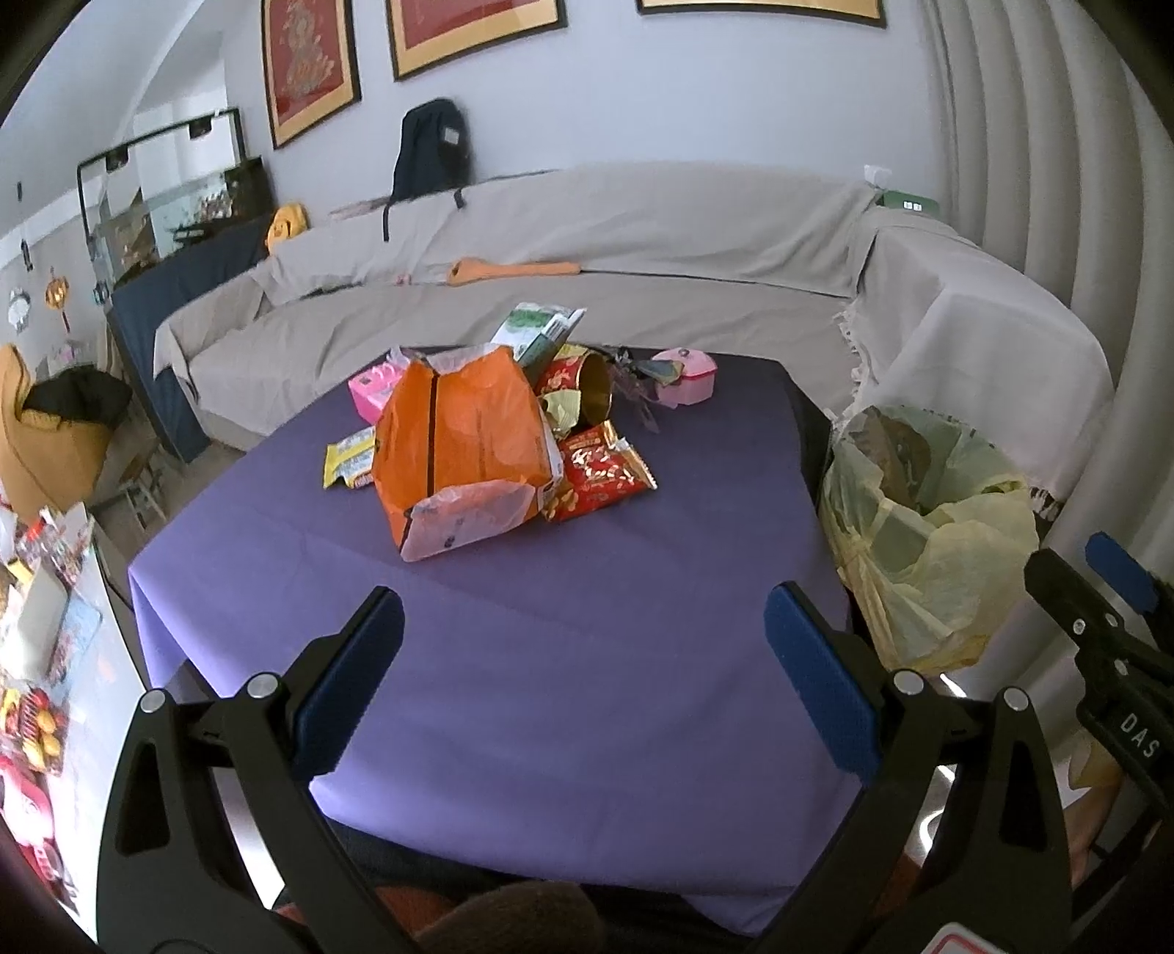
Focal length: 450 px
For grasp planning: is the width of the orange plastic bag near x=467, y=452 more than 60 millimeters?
yes
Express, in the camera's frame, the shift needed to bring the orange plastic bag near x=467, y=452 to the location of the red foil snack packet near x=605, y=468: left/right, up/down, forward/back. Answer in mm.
97 millimeters right, then 11 millimeters down, then 16 millimeters forward
